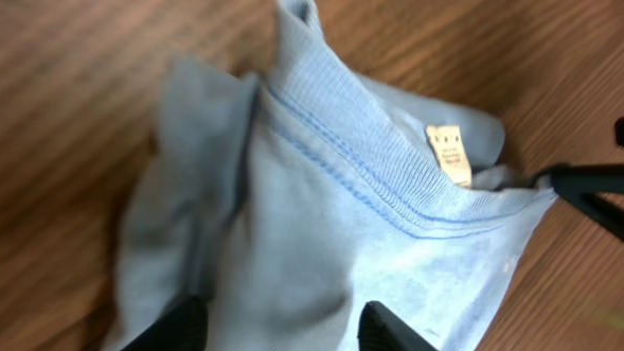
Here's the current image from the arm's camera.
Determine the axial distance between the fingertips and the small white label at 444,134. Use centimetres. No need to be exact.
~9 centimetres
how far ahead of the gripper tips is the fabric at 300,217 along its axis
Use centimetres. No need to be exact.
~5 centimetres
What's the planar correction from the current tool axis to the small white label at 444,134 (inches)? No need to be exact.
3 inches to the right and 1 inch up
